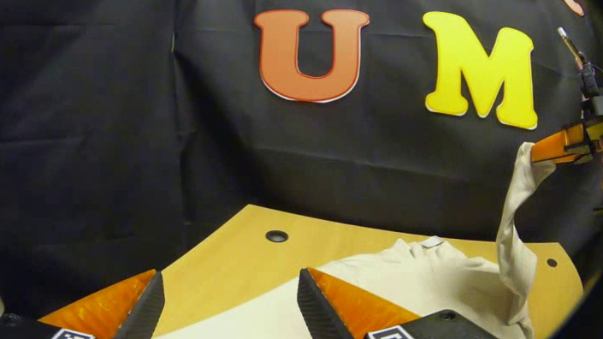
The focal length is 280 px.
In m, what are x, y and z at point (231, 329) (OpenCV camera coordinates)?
(-0.080, 0.251, 0.309)

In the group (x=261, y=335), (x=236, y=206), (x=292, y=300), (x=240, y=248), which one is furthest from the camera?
(x=236, y=206)

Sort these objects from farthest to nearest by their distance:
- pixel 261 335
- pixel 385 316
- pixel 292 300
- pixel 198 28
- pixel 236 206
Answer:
pixel 236 206 → pixel 198 28 → pixel 292 300 → pixel 261 335 → pixel 385 316

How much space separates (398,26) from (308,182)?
549 millimetres

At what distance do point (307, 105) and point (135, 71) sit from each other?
0.492m

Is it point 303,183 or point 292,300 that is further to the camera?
point 303,183

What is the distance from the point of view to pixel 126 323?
73 millimetres

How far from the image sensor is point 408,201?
0.707 m

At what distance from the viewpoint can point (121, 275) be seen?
680 millimetres

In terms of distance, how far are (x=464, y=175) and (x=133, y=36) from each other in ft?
3.311

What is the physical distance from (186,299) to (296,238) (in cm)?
32.1

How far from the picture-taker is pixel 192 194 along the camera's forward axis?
0.814 metres

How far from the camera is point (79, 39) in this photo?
1.497 ft

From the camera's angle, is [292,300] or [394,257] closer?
[292,300]

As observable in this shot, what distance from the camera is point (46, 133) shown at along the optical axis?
0.456m

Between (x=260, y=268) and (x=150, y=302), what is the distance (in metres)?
0.416

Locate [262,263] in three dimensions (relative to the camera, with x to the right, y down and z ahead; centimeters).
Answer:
(-7.0, 21.1, 51.0)

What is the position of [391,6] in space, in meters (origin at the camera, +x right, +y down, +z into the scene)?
(0.277, -0.483, 0.592)

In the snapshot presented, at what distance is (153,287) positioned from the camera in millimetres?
110

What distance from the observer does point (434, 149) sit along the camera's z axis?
65.6cm

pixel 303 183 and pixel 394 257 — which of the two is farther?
pixel 303 183

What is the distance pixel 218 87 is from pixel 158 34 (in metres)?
0.267

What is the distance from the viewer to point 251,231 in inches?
24.74
